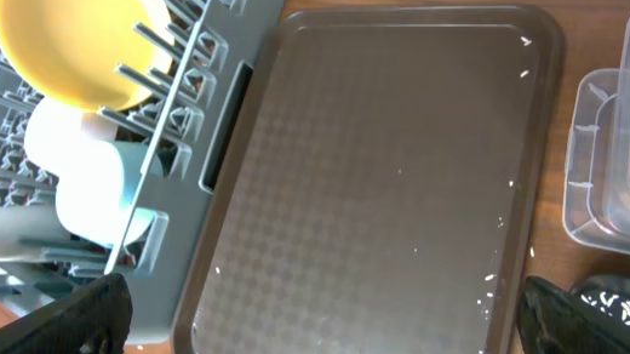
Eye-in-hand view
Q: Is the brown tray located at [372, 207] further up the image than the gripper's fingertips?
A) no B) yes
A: B) yes
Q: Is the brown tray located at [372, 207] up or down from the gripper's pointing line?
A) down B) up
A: A) down
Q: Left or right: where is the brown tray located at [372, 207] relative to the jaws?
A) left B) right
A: B) right
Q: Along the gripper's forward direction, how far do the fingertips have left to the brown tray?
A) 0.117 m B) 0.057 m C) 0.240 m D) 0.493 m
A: C) 0.240 m
